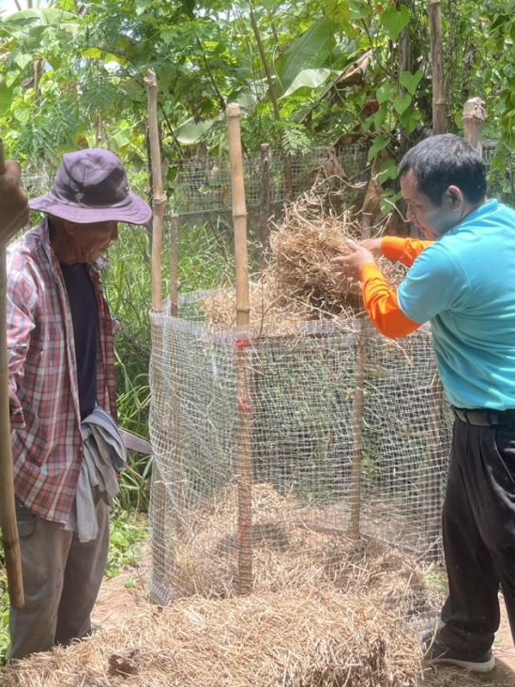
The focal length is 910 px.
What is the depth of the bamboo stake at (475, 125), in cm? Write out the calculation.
Edges: (478, 97), (475, 150)
Real size ~ 22.8 cm
Apparent size = sqrt((478 - 475)**2 + (150 - 97)**2) = 53 px
Distance from the camera = focal length * real size / apparent size = 910 * 22.8 / 53 = 391.5 cm
